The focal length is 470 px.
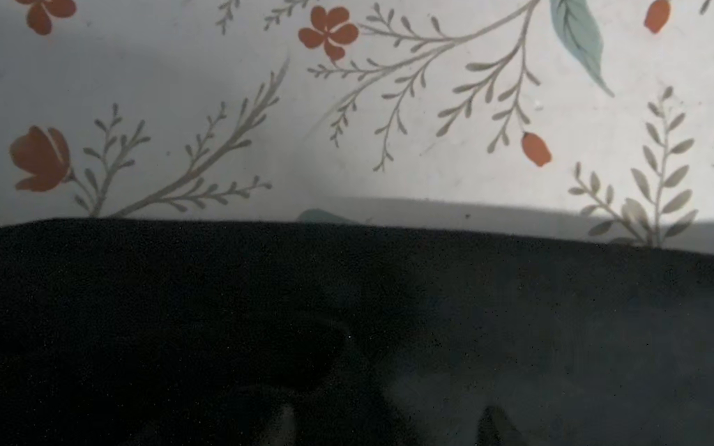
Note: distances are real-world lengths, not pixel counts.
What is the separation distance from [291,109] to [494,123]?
2.18 inches

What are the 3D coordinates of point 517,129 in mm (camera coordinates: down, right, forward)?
(-24, 44, 125)

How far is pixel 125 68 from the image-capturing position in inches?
4.87

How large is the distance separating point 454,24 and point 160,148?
8.5 centimetres

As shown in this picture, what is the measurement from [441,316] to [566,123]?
2.38 inches

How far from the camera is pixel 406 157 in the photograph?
0.413 ft

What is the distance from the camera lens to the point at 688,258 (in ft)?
0.394

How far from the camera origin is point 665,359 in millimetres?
121

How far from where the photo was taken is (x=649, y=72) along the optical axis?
124 millimetres

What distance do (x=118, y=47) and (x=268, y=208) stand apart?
5.6cm

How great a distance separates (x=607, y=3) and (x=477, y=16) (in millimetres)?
37

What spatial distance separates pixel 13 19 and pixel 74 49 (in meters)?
0.017

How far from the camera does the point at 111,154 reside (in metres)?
0.126

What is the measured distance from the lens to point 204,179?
0.415 ft

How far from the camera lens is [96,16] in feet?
0.401

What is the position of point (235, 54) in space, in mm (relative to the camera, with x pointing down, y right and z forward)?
(-43, -32, 123)

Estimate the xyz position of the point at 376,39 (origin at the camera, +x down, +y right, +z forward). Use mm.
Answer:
(-47, 5, 123)

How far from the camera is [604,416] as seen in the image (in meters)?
0.124
